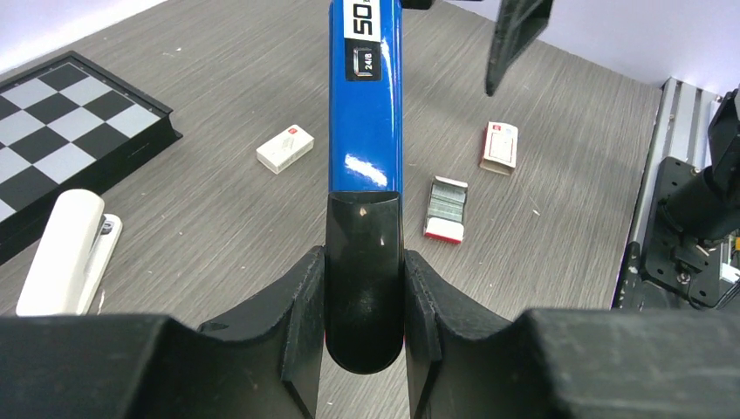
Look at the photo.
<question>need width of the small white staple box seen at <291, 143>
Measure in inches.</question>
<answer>Around 1.3 in, I'd say.</answer>
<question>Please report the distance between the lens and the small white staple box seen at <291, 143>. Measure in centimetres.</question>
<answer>Its depth is about 40.5 cm.</answer>
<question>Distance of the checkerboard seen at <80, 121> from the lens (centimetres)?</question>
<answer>36.3 cm, roughly.</answer>
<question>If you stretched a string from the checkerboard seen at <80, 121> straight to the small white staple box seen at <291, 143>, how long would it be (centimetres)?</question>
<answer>My estimate is 20.3 cm.</answer>
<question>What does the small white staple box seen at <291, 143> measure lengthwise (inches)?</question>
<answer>Somewhere around 2.3 in.</answer>
